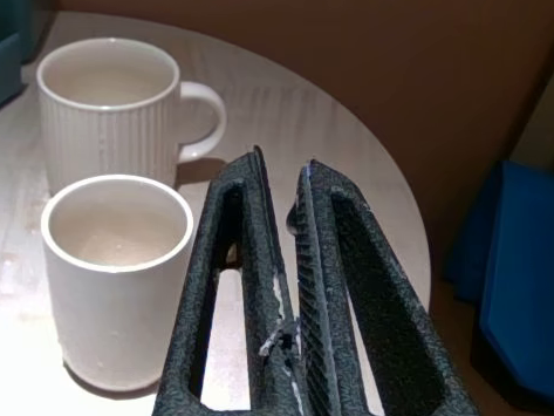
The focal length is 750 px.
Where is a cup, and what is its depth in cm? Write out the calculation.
Pixel: (101, 62)
Endpoints: (41, 118), (224, 105)
Size in the image = √((224 - 41)² + (118 - 105)²) = 183 px
Real size ≈ 12.8 cm
Distance from the camera = focal length · real size / size in the image = 750 · 12.8 / 183 = 52.5 cm
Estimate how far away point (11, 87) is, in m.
0.628
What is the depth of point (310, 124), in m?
0.627
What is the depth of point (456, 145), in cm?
89.7
